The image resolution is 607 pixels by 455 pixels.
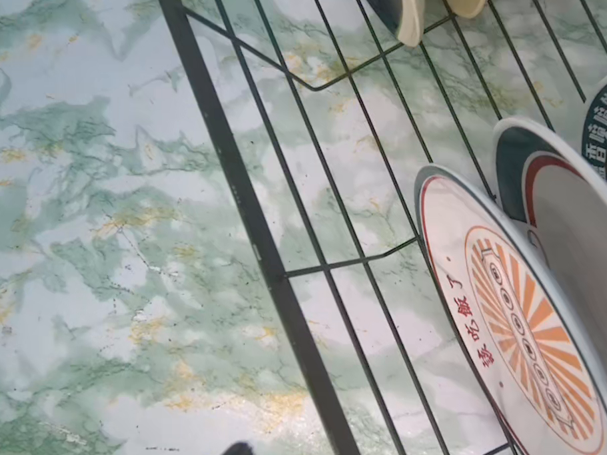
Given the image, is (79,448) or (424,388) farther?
(79,448)

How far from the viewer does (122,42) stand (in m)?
0.40

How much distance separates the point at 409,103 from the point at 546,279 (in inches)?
7.72

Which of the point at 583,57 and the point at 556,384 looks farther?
the point at 583,57

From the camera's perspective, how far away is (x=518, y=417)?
0.661 ft

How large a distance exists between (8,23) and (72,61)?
2.76 inches

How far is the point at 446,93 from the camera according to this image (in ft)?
0.97

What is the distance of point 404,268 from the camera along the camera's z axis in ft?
1.00

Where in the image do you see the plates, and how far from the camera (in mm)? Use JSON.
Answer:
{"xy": [530, 333], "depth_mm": 163}

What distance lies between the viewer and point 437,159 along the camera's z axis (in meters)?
0.30

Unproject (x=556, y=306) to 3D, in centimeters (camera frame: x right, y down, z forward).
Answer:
(8.6, 2.5, 13.7)

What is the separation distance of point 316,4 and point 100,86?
185 millimetres

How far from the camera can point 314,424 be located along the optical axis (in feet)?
1.07

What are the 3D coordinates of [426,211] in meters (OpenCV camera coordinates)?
(0.059, -0.007, 0.202)

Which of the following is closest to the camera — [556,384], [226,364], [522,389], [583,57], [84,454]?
[556,384]

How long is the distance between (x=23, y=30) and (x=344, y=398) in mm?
381

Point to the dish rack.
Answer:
[234,153]

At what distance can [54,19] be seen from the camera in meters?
0.42

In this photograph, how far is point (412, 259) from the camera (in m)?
0.30
